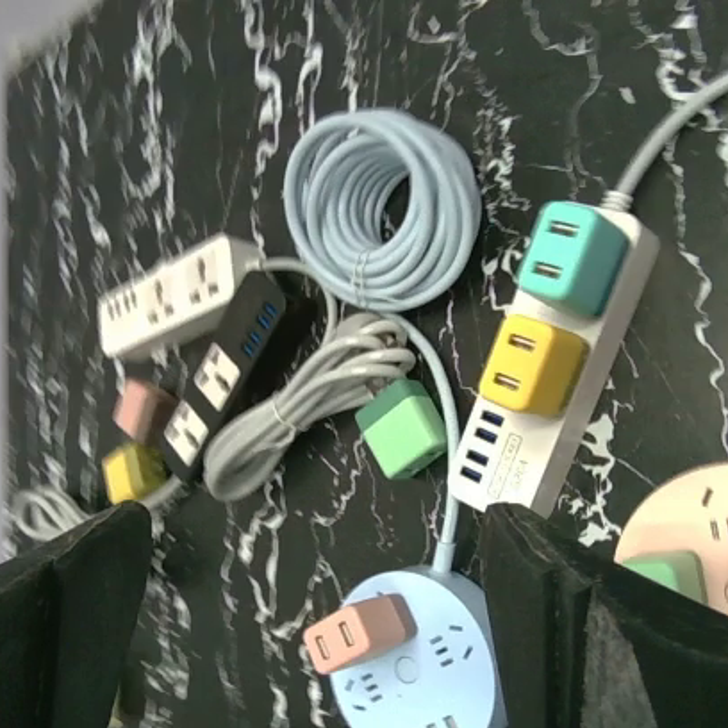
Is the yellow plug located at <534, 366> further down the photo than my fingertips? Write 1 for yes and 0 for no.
0.

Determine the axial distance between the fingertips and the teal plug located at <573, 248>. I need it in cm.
That'd be 15.8 cm.

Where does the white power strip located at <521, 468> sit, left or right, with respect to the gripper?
For the white power strip located at <521, 468>, it's right.

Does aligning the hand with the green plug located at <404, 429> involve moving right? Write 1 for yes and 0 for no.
1

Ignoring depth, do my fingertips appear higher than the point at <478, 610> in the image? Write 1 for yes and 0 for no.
1.

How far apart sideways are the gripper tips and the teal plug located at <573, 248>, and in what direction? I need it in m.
About 0.101 m right.

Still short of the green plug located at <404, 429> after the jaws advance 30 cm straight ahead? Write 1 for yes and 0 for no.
0

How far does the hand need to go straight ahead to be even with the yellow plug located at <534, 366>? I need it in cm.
Roughly 12.8 cm.

